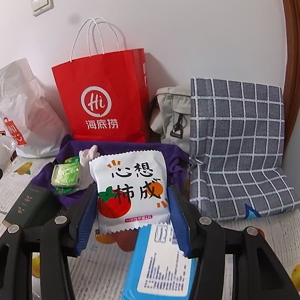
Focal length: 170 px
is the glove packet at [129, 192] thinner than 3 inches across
yep
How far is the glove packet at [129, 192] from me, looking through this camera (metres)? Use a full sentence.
The distance from the camera to the glove packet at [129, 192] is 0.110 metres.
